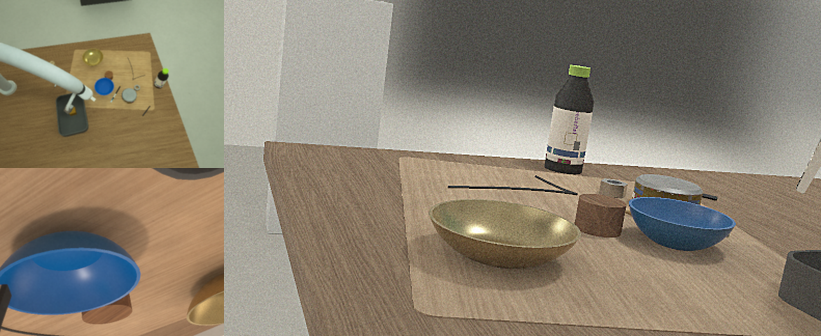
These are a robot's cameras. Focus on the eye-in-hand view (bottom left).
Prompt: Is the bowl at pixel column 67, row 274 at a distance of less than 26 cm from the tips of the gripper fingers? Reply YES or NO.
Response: YES.

